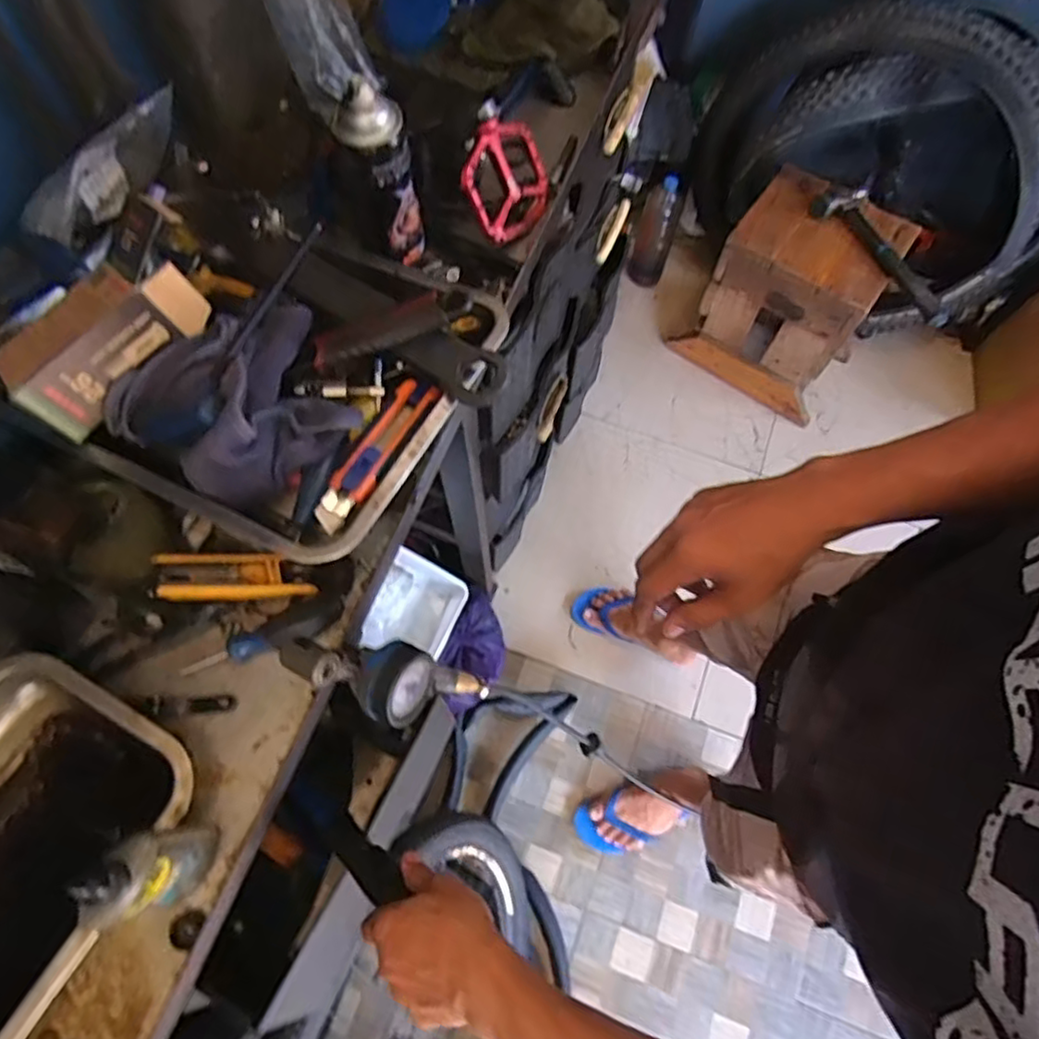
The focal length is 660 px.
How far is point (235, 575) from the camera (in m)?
0.538
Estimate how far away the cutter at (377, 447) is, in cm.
50.8
